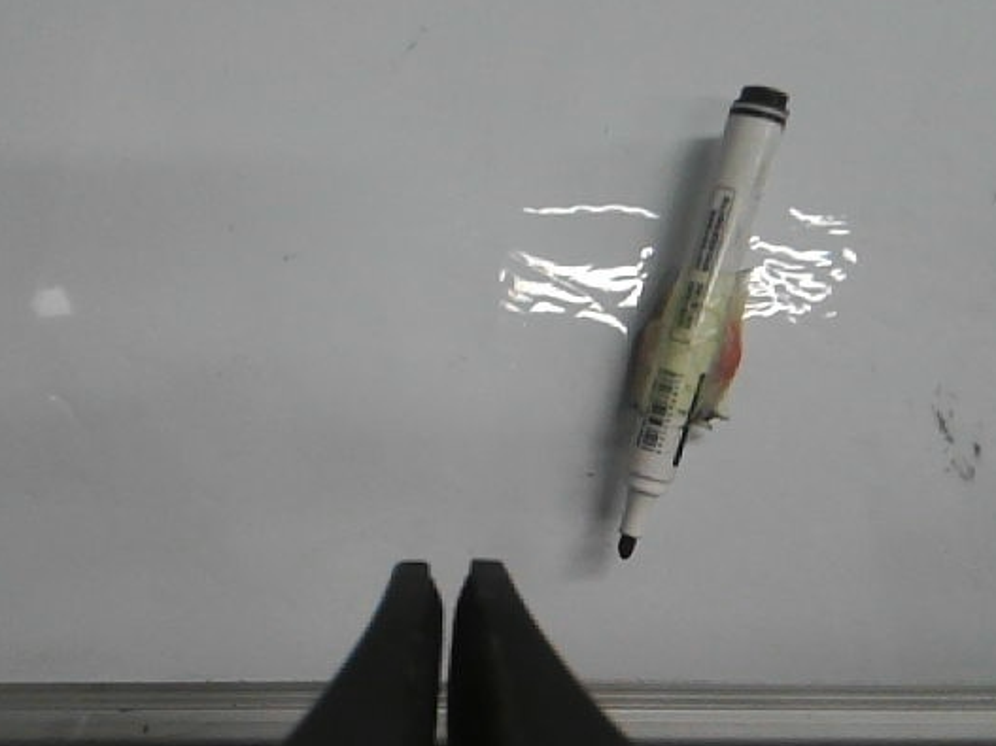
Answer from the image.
> After going 6 cm forward, am I still short of the uncapped black marker at column 698, row 327?
Yes.
> Horizontally speaking, is the uncapped black marker at column 698, row 327 right of the tool tip?
Yes.
